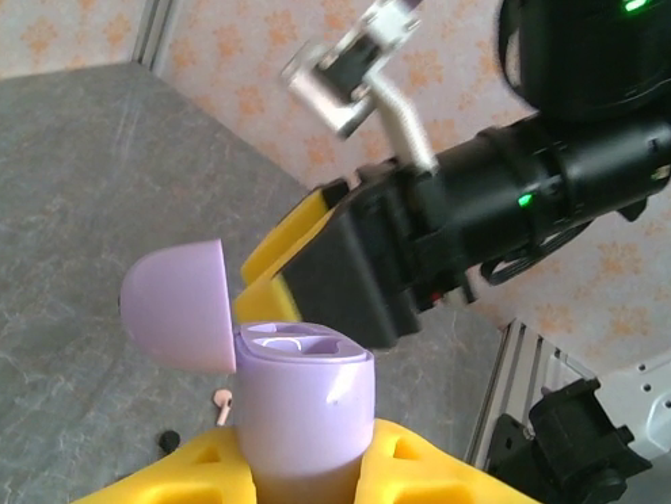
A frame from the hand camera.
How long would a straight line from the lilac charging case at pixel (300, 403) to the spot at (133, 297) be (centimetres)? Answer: 3.0 centimetres.
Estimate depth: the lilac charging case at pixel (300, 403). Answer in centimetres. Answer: 7.3 centimetres.
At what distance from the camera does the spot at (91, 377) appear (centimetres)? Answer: 41.1 centimetres.
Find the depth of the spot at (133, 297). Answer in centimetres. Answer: 7.8 centimetres.
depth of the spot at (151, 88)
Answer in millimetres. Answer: 795 millimetres.
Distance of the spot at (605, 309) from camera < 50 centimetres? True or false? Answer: False.
